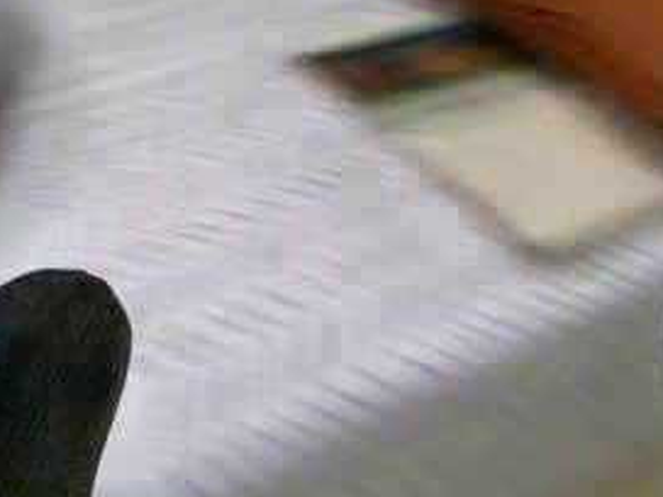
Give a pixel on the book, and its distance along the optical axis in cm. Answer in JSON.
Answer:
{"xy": [500, 125], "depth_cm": 66.4}

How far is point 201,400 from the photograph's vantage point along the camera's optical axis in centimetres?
48.4

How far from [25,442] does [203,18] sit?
2.447 ft

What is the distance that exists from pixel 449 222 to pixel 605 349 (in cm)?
11.8

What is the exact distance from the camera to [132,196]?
59.6 centimetres

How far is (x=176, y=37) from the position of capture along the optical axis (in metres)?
0.764

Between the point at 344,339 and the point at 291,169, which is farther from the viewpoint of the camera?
the point at 291,169

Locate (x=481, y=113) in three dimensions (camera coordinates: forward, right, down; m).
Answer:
(0.675, 0.103, -0.093)

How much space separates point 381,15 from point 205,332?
0.380 m

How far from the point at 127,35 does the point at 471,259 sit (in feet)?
1.171

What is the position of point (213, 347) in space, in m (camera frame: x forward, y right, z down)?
(0.506, -0.060, 0.051)

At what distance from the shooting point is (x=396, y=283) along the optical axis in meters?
0.548

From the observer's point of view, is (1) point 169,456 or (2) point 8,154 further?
(2) point 8,154

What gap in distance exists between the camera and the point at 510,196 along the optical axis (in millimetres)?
600

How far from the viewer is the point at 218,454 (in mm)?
471

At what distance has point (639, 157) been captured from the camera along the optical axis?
638mm

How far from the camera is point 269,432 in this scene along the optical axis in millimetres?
483
